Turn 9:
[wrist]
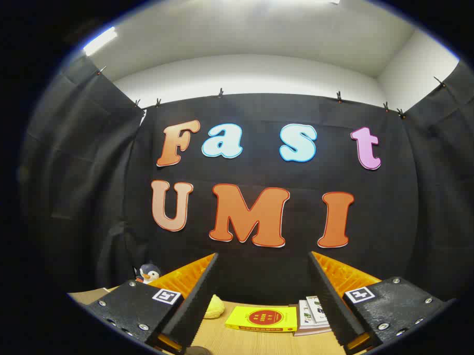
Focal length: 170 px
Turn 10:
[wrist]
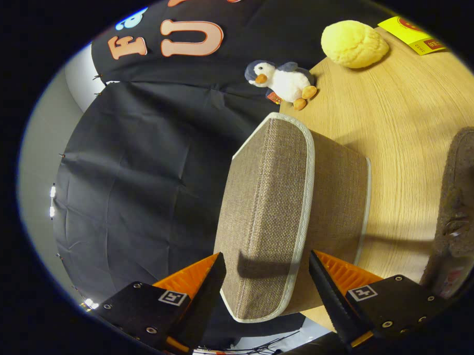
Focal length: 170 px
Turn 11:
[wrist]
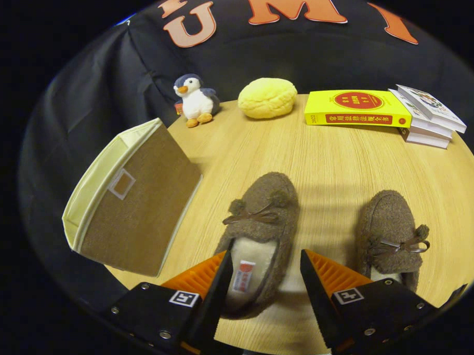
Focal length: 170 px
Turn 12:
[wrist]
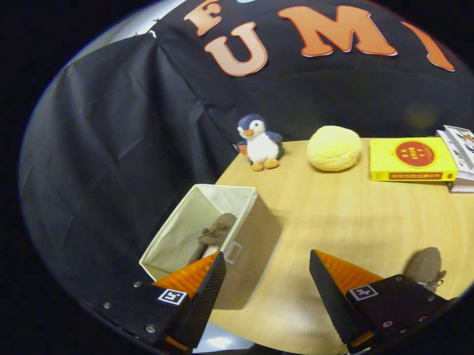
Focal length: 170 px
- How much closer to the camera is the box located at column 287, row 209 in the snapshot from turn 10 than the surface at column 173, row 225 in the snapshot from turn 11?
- 14.0 centimeters
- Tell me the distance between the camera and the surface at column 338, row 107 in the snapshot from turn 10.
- about 30.3 centimeters
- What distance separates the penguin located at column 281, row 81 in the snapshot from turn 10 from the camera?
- about 40.9 centimeters
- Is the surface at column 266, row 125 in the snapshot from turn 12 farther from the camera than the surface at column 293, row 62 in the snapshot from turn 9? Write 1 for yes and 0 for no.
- 0
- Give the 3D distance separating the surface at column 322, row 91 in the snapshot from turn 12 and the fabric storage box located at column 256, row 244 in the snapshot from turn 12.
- about 65.6 centimeters
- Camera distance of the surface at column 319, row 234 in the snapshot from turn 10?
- about 15.9 centimeters
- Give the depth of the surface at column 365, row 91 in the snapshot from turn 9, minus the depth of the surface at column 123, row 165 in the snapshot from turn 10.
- 30.9 centimeters
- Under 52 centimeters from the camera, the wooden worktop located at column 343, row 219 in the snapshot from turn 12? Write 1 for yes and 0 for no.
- 1
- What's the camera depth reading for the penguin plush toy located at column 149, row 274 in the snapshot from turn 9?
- about 56.4 centimeters
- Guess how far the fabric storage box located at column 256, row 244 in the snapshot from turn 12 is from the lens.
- about 29.4 centimeters
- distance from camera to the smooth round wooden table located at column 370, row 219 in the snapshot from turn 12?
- about 27.9 centimeters
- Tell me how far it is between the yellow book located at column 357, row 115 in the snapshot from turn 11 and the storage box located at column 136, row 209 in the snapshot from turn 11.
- about 46.8 centimeters
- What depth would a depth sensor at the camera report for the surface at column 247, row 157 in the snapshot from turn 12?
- about 77.2 centimeters
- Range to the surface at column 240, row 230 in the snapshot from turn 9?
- about 79.5 centimeters
